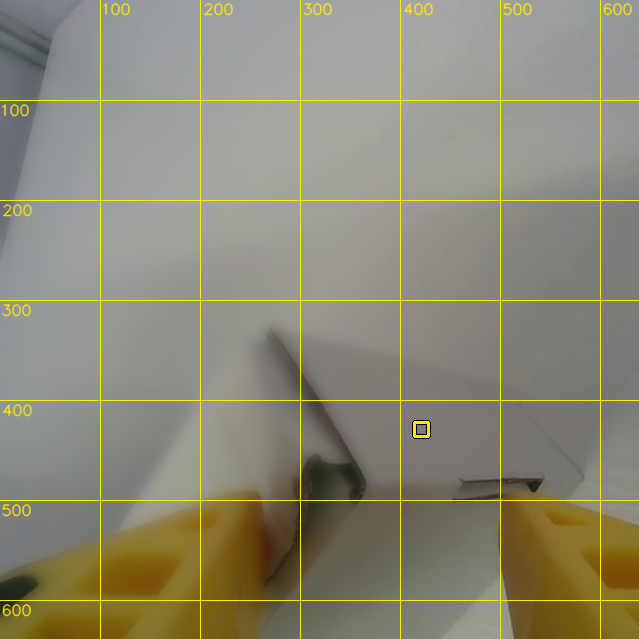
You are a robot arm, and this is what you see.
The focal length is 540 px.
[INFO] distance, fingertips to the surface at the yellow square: 3 cm
